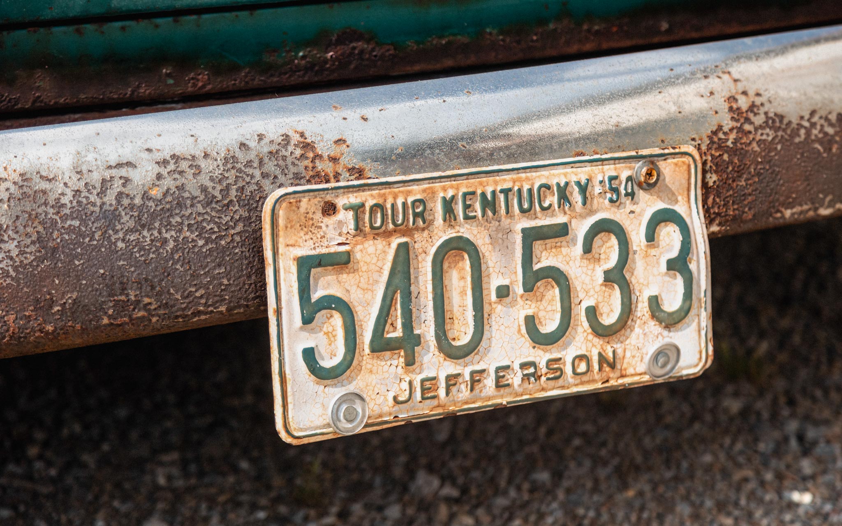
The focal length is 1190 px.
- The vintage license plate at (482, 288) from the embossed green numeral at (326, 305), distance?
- 104 mm
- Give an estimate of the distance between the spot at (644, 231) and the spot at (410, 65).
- 204 mm
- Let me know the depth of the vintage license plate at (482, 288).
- 776 mm
